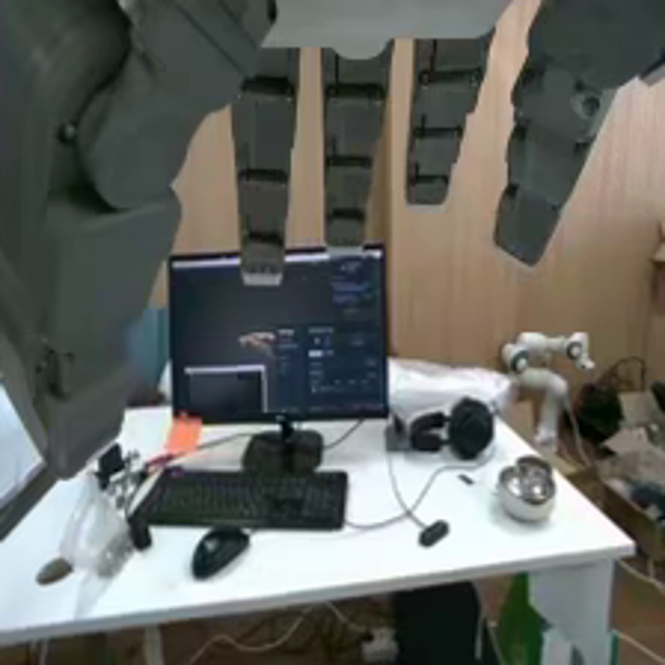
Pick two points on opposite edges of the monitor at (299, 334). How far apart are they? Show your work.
Actual span ≈ 53.1 cm
Endpoints: (170, 339), (383, 332)
Span in pixels = √((383 − 170)² + (339 − 332)²) = 213 px
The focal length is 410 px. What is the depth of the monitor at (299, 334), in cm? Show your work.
Depth = focal length × actual span / span in pixels = 410 × 53.1 / 213 = 102.2 cm
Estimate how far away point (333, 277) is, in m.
1.005
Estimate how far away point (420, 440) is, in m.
1.033
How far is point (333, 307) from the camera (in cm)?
100.6
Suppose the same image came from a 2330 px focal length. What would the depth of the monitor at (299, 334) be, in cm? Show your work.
Depth = focal length × actual span / span in pixels = 2330 × 53.1 / 213 = 580.9 cm
